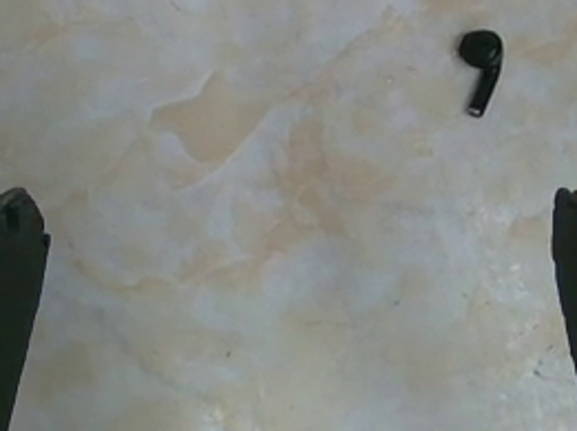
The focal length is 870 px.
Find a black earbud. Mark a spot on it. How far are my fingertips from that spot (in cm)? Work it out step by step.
Where the fingertips would meet: pixel (299, 214), depth ≈ 14.9 cm
Black earbud: pixel (483, 47), depth ≈ 32.7 cm
Forward = object depth − fingertip depth = 32.7 − 14.9 = 17.8 cm
Right of the fingertips ≈ 7.0 cm
Down from the fingertips ≈ -4.0 cm
Total distance = √(forward² + right² + down²) = √(17.8² + 7.0² + (-4.0)²) = 19.5 cm
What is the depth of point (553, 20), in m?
0.34
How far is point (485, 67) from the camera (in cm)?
32.8
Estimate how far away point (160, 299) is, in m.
0.30
